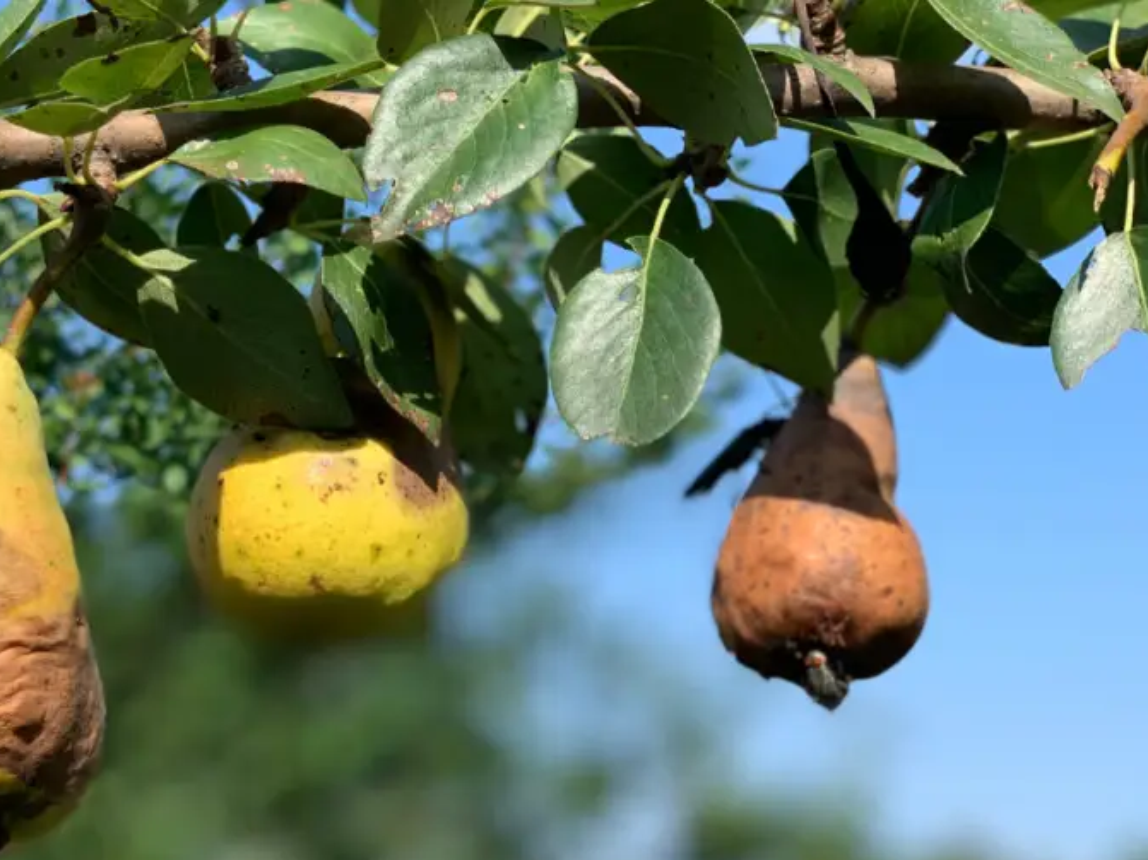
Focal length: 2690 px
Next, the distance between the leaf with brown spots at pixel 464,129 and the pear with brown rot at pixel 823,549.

162 mm

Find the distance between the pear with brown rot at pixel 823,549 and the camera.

627 mm

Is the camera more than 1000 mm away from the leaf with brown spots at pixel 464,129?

No

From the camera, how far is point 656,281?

553 mm

